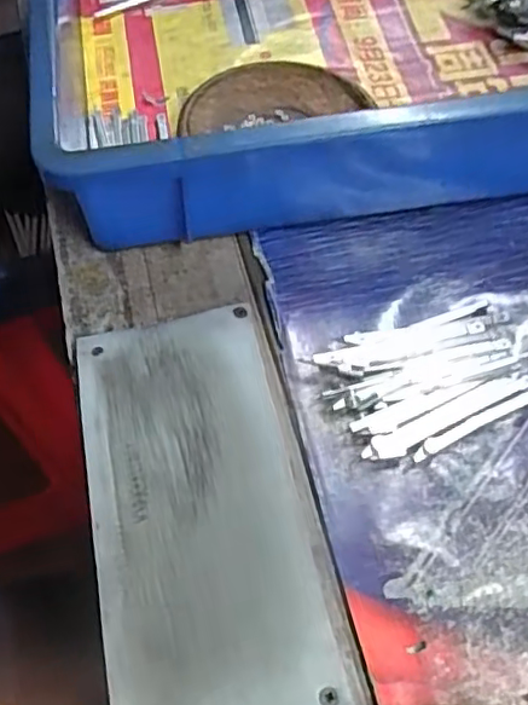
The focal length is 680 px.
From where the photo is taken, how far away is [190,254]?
15.34 inches

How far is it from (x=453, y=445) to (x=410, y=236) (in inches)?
5.22

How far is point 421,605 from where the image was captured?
0.287 meters

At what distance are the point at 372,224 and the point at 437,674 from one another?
9.50 inches

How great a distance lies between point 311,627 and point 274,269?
19.2 cm

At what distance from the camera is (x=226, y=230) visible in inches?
15.14

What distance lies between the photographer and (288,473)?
0.312 m

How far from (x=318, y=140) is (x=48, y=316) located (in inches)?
14.73

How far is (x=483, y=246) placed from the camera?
0.397 m

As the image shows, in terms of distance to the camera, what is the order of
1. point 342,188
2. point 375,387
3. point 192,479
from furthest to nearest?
point 342,188 → point 375,387 → point 192,479

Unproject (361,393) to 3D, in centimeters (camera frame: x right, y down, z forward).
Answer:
(4.7, 2.2, 33.9)

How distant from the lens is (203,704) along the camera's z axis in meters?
0.256

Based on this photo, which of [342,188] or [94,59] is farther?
[94,59]

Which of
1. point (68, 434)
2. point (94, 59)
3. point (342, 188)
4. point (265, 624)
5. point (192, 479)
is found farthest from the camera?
point (68, 434)

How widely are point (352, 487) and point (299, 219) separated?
157 mm

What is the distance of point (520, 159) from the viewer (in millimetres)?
385

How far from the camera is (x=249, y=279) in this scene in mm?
376

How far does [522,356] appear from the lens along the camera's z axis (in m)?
0.357

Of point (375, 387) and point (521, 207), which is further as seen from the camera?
point (521, 207)

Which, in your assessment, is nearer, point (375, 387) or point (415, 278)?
point (375, 387)

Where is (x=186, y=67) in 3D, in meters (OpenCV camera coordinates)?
(-0.054, -0.189, 0.471)

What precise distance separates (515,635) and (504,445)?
8.8cm

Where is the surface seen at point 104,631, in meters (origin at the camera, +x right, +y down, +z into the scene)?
(-0.067, 0.117, 0.268)
